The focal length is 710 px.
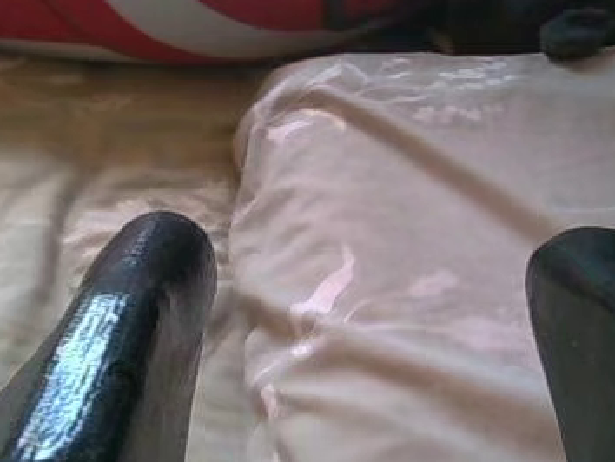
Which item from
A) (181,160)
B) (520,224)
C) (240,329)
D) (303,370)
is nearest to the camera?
(303,370)

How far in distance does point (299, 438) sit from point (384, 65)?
0.320 meters

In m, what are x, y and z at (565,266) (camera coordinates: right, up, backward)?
(0.035, -0.005, -0.092)

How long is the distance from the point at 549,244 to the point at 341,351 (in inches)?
9.88

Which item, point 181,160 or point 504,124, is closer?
point 504,124

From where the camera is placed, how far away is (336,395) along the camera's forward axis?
0.329m

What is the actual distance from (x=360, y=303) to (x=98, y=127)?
328mm

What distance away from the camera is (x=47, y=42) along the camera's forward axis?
60.4 centimetres

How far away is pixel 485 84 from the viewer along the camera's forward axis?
1.708 ft

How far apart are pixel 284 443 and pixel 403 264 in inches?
4.67

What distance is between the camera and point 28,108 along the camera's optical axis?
1.954 feet

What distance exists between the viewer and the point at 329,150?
1.530ft

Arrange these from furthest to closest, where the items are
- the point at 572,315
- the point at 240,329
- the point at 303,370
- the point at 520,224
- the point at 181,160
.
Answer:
the point at 181,160 > the point at 240,329 > the point at 520,224 > the point at 303,370 > the point at 572,315

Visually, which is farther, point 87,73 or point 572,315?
point 87,73

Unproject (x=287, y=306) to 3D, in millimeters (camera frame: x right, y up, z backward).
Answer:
(-10, -42, -380)

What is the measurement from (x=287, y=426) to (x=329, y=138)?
0.213 m

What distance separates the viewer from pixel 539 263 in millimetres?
101

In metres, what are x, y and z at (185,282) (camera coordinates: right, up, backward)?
(-0.015, -0.007, -0.089)

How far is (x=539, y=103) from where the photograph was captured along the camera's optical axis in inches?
19.79

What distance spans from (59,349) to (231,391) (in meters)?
0.377

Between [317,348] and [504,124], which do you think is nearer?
[317,348]

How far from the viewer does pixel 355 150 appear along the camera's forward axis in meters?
0.463

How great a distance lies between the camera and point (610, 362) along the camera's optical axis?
0.078m
